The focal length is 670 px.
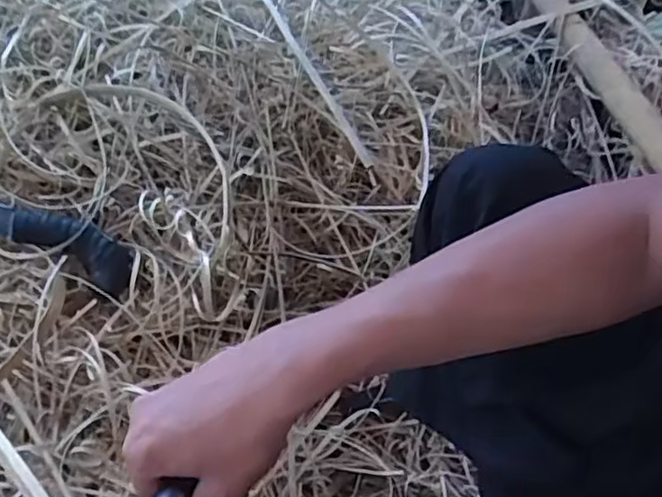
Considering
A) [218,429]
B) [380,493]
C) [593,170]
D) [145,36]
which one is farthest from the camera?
[593,170]

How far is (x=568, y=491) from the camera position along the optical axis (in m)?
0.396

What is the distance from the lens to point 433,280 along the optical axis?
0.363m

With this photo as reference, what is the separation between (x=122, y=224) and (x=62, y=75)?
18.9cm

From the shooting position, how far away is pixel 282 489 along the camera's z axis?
2.050ft

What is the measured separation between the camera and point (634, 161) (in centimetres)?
84.1

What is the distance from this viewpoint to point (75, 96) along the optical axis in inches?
27.08

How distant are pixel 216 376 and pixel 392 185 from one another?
17.91 inches

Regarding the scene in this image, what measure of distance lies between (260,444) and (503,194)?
0.218 m

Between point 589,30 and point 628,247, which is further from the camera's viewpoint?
point 589,30

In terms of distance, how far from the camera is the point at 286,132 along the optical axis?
770 mm

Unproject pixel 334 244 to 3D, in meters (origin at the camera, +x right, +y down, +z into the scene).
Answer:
(0.002, -0.004, 0.732)

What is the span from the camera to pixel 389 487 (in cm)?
66.3

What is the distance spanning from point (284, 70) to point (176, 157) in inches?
6.81

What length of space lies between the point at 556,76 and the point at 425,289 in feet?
2.477

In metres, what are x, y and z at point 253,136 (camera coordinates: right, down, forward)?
(-0.087, -0.123, 0.736)

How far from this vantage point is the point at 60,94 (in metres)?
0.675

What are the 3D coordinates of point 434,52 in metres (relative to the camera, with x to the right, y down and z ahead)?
(0.125, -0.241, 0.840)

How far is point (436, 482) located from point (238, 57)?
0.514 meters

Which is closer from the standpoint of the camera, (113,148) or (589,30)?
(113,148)

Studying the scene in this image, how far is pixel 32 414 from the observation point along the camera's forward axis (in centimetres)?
58.0

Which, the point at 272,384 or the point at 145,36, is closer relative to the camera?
the point at 272,384

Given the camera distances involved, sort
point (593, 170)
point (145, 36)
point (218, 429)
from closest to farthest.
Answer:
point (218, 429), point (145, 36), point (593, 170)
